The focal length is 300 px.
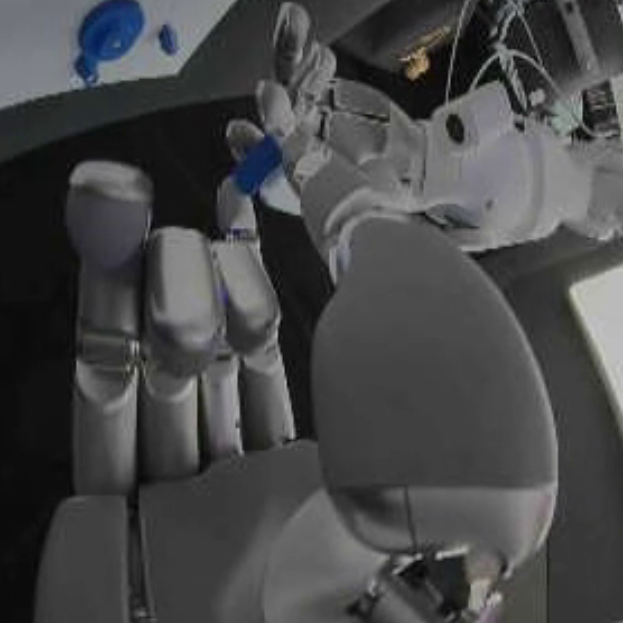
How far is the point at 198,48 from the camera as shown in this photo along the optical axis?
31.7 cm

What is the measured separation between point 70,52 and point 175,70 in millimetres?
179

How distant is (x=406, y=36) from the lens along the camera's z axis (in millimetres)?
1126

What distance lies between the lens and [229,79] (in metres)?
0.48

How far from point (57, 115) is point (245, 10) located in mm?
254

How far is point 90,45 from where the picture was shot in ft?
0.54

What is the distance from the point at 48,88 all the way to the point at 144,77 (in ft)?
0.43

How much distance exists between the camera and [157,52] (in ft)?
0.85

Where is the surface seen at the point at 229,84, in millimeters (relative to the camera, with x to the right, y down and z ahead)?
(-158, -356, 504)

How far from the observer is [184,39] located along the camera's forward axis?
27.1cm

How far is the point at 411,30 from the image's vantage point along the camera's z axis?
3.589 ft

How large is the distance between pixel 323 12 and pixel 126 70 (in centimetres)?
35.8

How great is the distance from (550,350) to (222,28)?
1.94 metres

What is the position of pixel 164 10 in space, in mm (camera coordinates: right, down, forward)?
(-138, -227, 204)

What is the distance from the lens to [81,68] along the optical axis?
18.0 centimetres

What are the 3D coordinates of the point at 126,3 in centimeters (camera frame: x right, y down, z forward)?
(-14.8, -19.6, 15.9)

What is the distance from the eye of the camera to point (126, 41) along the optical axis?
18.5 cm

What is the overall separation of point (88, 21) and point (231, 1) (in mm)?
172
